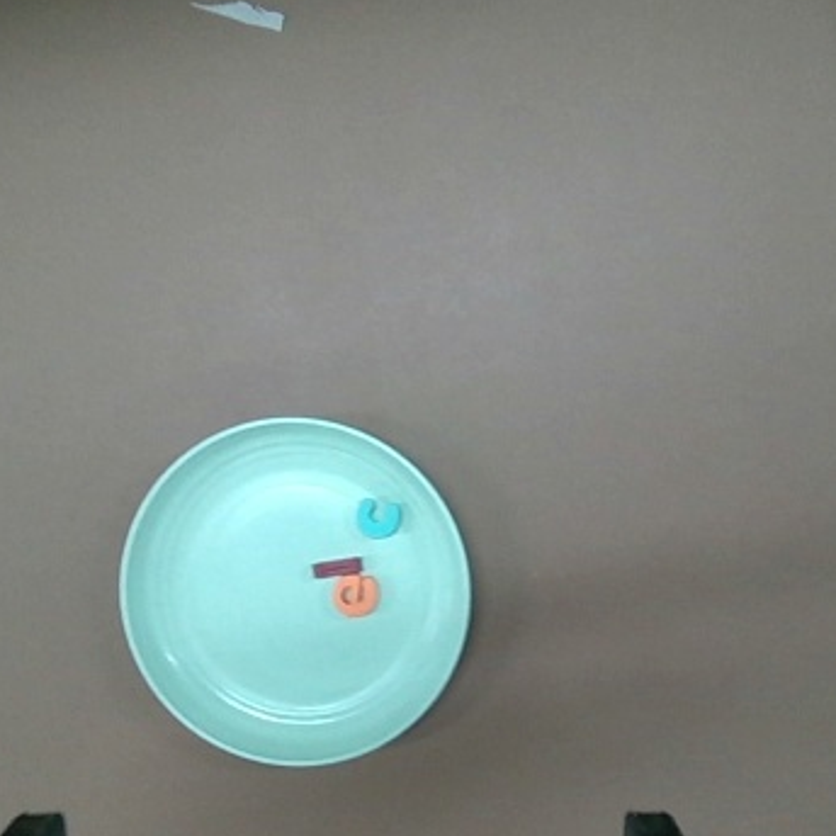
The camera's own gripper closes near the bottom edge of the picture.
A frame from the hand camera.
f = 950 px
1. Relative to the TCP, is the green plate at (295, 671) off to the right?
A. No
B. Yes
A.
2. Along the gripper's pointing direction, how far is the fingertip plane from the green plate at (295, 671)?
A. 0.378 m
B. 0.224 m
A.
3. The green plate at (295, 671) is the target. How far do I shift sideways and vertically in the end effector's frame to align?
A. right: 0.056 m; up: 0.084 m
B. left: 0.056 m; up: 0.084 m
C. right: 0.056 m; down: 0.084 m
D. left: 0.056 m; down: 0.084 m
D.
